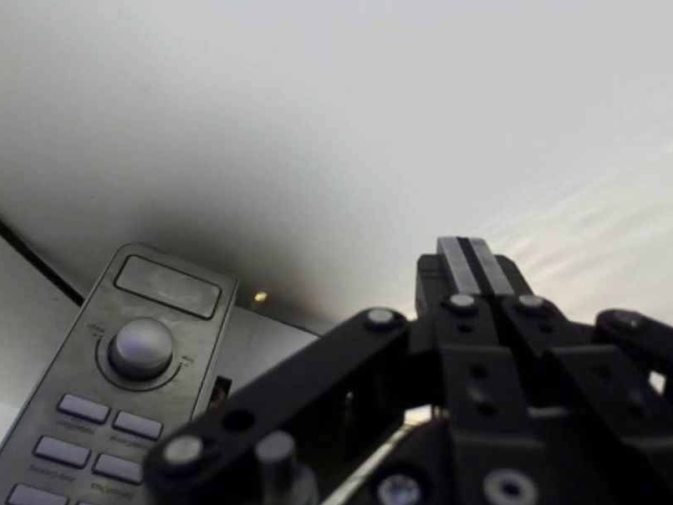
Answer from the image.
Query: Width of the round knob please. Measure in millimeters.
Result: 33
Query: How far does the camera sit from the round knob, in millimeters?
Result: 302
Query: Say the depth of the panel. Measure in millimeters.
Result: 290
